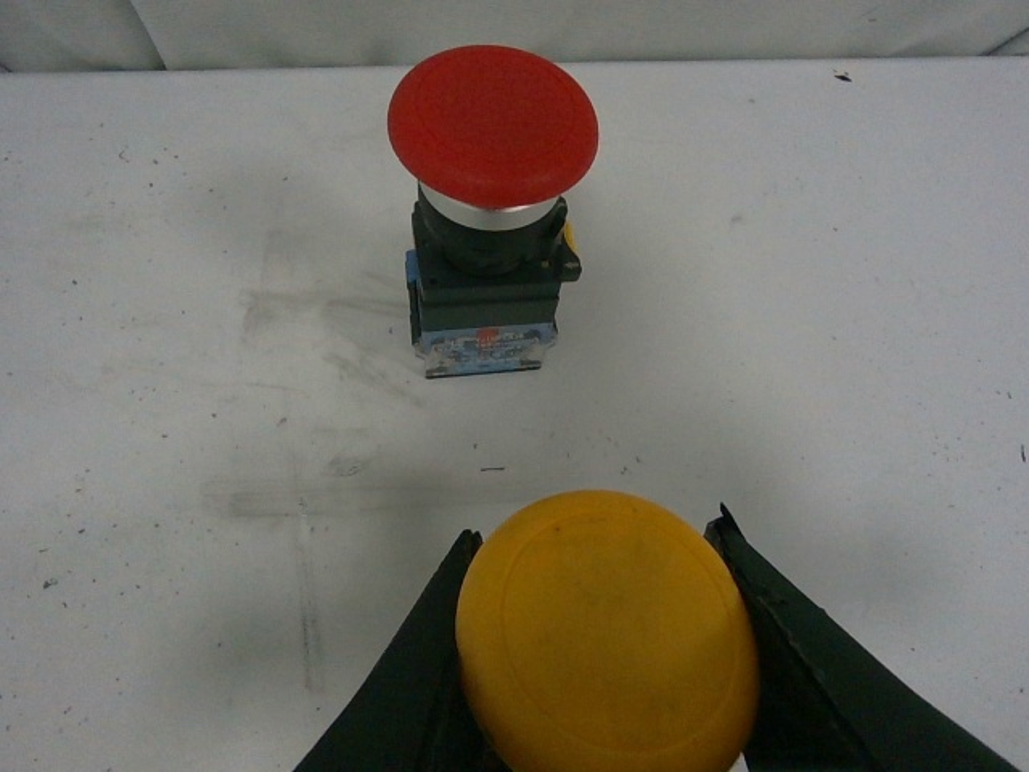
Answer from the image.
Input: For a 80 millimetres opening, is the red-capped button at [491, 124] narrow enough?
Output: yes
